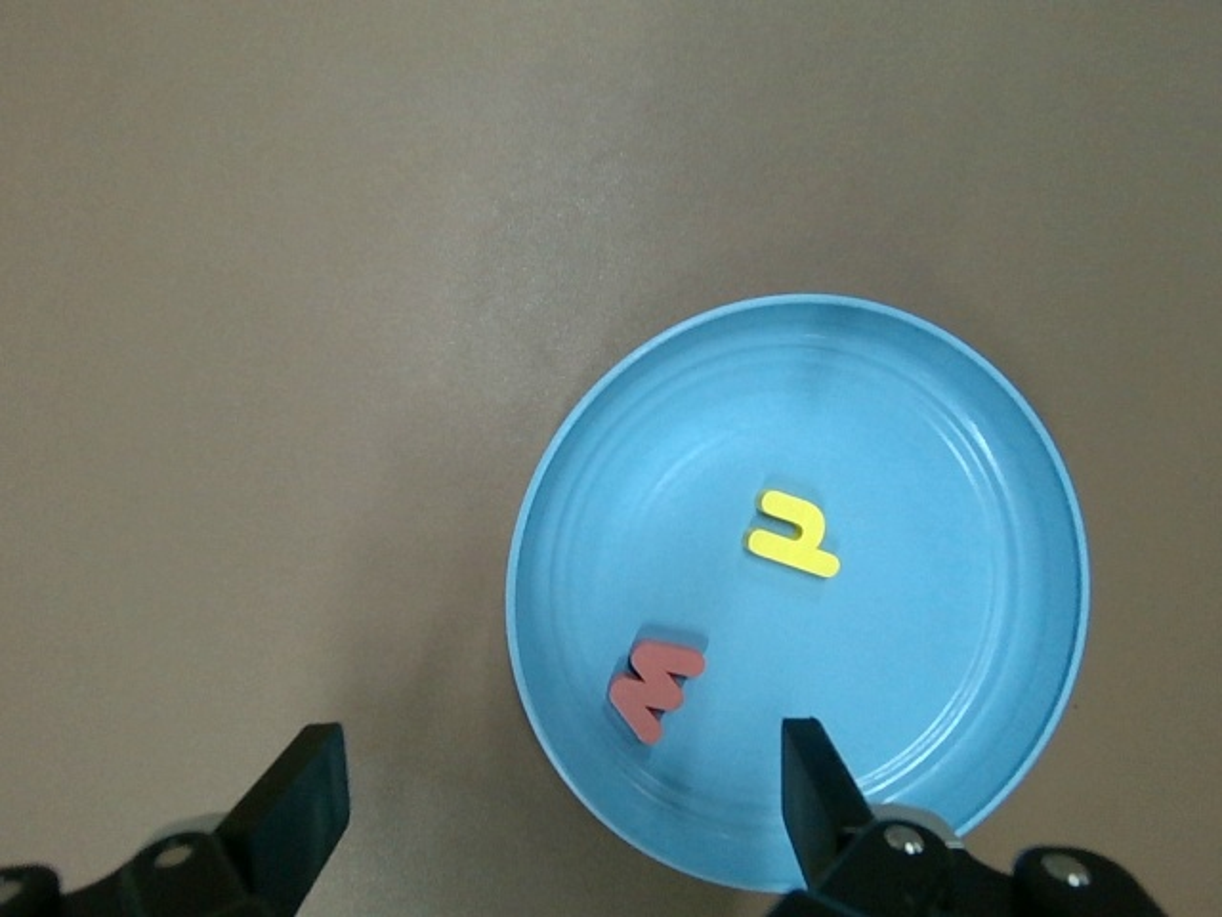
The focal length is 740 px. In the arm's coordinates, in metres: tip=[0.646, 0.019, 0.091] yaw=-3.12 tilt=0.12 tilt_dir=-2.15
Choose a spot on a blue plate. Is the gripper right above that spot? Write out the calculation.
Blue plate: at (936, 654)
Where the gripper would land: (563, 633)
Offset right in the picture ~ 0.134 m
Offset up in the picture ~ -0.013 m
Picture right, in the arm's axes = (cos(yaw), sin(yaw)) = (cos(-3.12), sin(-3.12)) = (-1.000, -0.022)
Picture up, in the arm's axes = (-sin(yaw), cos(yaw)) = (0.022, -1.000)
Move = offset right * picture right + offset up * picture up = 0.134 * (-1.000, -0.022) + (-0.013) * (0.022, -1.000) = (-0.134, 0.010) m
New position = tip + move = (0.646, 0.019) + (-0.134, 0.010) = (0.512, 0.029) m
Distance to move = sqrt((-0.134)**2 + 0.010**2) = 0.134 m
Lined up (within 0.02 m)? 0.134 >= 0.02, so no
